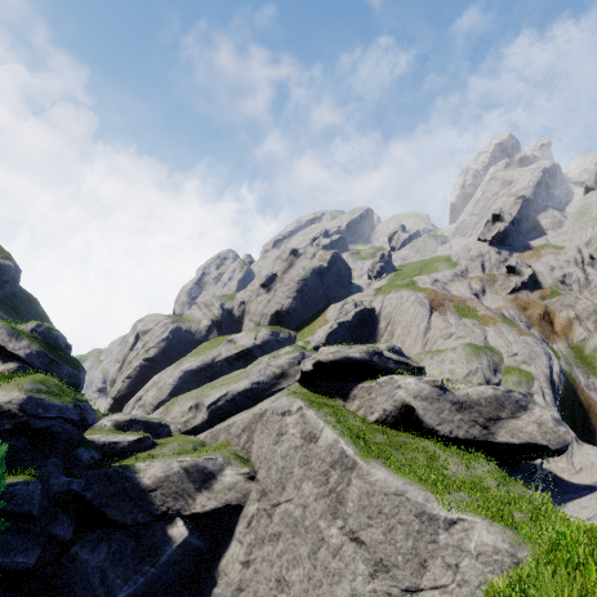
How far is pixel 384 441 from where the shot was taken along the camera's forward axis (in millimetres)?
26418

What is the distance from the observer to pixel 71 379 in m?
36.2

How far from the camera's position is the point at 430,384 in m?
29.1

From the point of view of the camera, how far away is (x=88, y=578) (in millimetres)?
26570

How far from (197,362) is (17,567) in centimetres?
3817

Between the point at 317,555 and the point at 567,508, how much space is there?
1865 cm

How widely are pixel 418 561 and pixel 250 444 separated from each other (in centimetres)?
1646

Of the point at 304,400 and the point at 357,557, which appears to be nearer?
the point at 357,557

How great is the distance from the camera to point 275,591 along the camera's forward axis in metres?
23.8

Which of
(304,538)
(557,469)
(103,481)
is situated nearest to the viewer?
(304,538)

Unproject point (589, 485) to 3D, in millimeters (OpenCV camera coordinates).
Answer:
(22111, 14388, 31601)

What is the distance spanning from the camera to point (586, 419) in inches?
1838

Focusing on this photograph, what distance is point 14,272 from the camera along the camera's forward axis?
5696 centimetres

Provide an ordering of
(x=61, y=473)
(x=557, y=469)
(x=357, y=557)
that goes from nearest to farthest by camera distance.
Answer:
(x=357, y=557) → (x=61, y=473) → (x=557, y=469)

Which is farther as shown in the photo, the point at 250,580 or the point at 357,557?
the point at 250,580

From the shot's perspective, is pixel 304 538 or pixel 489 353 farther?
pixel 489 353

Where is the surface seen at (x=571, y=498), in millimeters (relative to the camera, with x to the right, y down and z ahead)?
(19677, 14577, 29871)

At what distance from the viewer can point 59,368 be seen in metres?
35.3

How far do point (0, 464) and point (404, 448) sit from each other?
2211cm

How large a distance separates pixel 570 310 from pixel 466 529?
56.4 m

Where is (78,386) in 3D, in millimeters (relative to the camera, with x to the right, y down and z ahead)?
(-20799, 8428, 37588)

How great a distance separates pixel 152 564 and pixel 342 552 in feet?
47.5

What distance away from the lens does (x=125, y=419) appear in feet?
112
